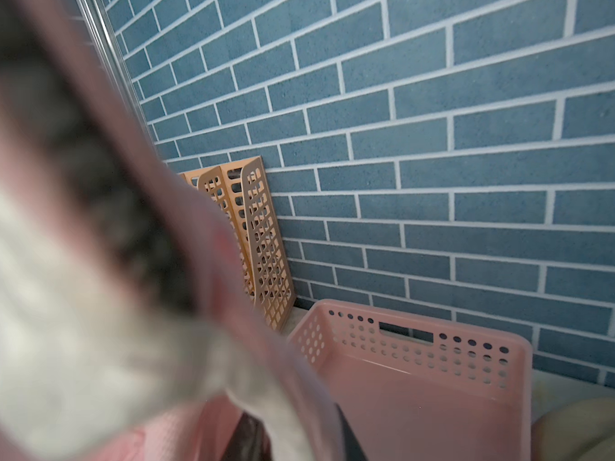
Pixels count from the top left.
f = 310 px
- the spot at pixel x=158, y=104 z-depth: 64.8 centimeters
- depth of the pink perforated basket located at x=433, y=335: 39.6 centimeters
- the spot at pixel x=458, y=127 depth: 36.9 centimeters
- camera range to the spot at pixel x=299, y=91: 46.4 centimeters
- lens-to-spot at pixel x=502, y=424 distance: 34.8 centimeters
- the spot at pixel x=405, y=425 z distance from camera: 36.3 centimeters
